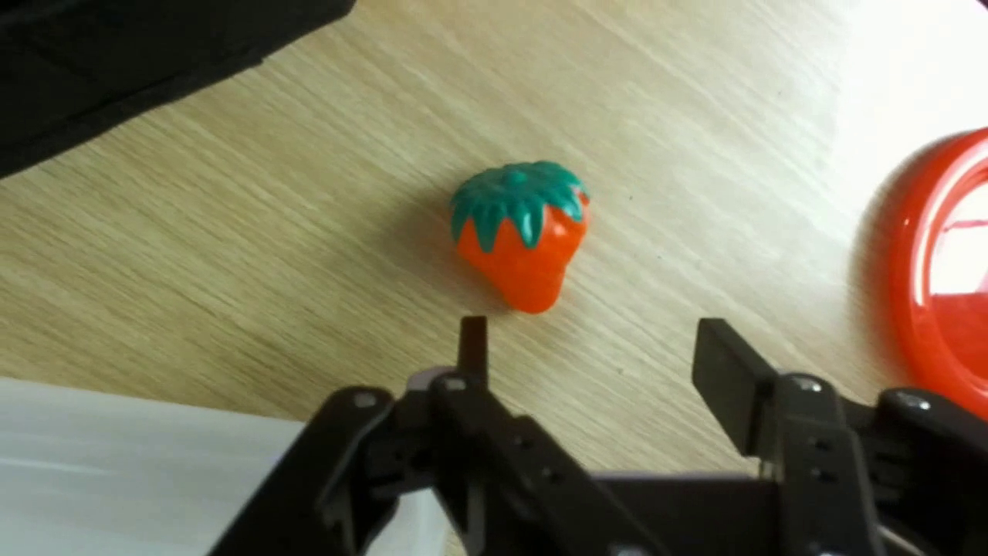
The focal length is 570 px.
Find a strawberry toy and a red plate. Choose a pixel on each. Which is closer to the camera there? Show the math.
Strawberry toy: at (520, 239), depth: about 16.6 cm
Red plate: at (918, 308), depth: about 23.2 cm
Depths: 16.6 < 23.2
Answer: strawberry toy
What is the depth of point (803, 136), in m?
0.227
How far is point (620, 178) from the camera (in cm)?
21.0
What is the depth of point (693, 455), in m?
0.219
